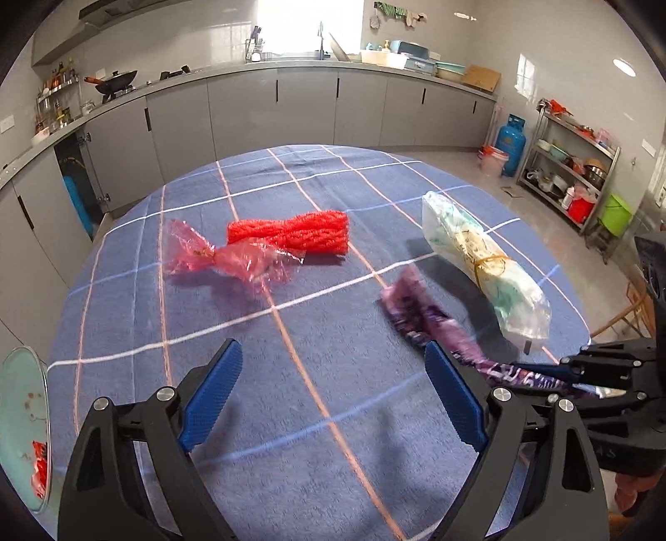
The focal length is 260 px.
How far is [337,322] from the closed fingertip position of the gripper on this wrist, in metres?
0.055

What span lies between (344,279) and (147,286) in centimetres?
18.0

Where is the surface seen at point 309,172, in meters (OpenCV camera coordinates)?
(-0.034, -0.144, 0.345)

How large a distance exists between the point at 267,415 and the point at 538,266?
31.5 cm

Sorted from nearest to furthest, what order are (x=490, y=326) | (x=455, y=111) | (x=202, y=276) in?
(x=490, y=326) → (x=202, y=276) → (x=455, y=111)

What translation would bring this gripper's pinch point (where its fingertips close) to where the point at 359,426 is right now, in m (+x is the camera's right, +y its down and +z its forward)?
(0.016, 0.055, 0.002)

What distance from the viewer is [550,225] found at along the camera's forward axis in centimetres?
155.5

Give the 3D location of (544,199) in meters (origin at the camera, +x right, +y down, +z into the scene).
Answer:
(2.187, -0.766, 1.914)

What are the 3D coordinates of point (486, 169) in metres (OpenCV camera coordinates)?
(1.485, -1.012, 2.027)

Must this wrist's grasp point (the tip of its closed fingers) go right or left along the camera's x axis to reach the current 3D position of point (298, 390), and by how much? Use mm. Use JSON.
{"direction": "left", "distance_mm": 22}

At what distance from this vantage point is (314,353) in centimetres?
16.7

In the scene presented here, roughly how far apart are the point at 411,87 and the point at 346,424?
2263 millimetres

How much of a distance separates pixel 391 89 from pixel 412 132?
497 mm

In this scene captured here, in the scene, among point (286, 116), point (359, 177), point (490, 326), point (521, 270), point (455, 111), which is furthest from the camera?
point (455, 111)

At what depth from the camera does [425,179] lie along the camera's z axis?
1.161 feet

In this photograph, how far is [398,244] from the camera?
25.0cm

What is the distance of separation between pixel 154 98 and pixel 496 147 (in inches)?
117.13

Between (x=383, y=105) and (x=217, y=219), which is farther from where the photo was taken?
(x=383, y=105)

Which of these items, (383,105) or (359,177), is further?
(383,105)

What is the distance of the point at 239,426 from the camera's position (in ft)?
0.415

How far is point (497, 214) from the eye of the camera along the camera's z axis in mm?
303

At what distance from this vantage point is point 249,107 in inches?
50.48

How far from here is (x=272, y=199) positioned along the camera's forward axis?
0.970ft

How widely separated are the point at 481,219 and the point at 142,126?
1.682m

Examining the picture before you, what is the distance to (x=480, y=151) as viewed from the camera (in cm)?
215.5

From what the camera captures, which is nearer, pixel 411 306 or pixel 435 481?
pixel 435 481

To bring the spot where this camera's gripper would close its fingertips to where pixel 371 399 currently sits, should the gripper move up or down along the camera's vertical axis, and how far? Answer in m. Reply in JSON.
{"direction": "down", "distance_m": 0.043}
